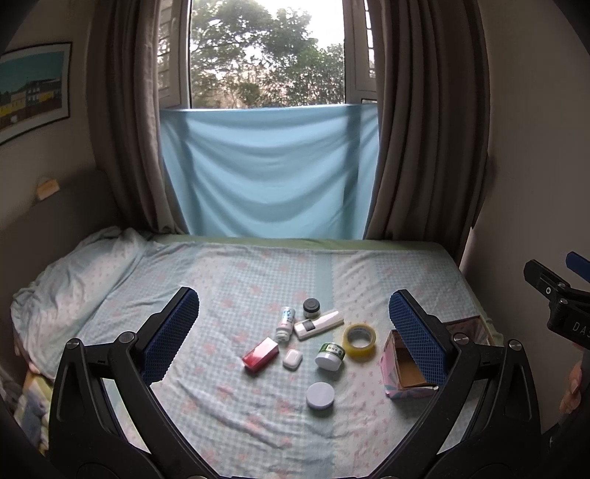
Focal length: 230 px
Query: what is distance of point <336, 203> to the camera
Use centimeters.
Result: Close to 122.8 centimeters.
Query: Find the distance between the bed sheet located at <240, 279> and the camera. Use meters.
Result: It's about 0.847 meters away.
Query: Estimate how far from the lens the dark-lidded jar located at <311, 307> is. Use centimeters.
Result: 67.8 centimeters.
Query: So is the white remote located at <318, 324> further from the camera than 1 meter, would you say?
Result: No.
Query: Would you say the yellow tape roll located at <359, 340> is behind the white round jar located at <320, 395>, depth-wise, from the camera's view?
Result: Yes.
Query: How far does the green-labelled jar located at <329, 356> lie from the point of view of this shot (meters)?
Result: Approximately 0.506 meters.
